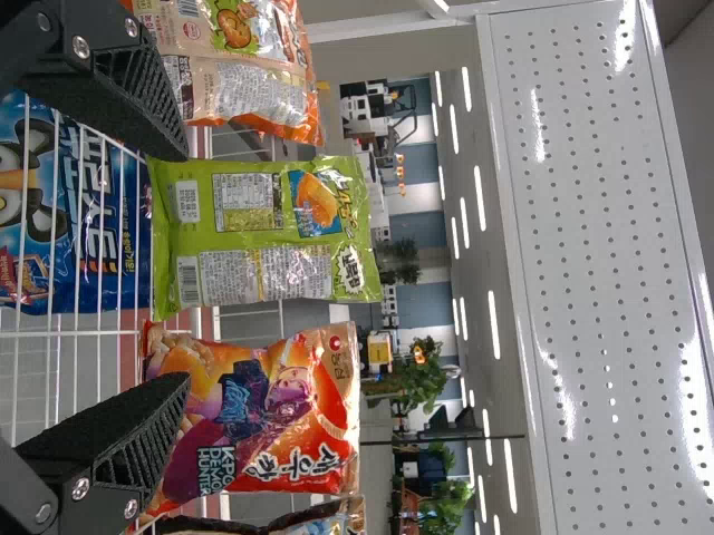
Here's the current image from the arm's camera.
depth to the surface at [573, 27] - 18.9 inches
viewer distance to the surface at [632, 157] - 17.8 inches
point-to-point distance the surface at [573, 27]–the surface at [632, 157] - 6.3 inches
